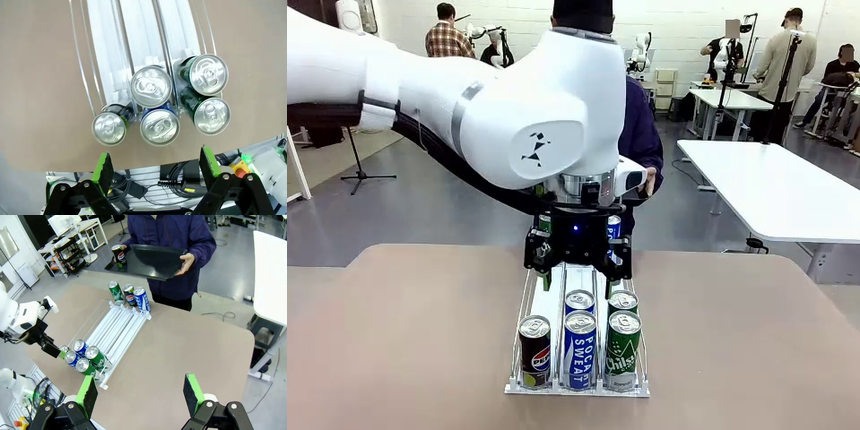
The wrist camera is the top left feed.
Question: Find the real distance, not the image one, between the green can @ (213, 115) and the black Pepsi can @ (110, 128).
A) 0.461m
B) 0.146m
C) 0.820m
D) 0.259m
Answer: B)

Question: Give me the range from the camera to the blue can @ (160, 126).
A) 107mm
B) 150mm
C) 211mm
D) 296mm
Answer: C)

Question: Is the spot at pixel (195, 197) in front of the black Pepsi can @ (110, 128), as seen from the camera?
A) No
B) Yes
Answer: A)

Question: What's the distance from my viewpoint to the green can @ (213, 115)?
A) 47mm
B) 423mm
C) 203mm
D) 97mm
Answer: C)

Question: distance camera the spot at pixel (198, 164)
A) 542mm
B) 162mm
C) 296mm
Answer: A)

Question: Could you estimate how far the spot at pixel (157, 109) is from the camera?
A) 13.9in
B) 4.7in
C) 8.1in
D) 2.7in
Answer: C)

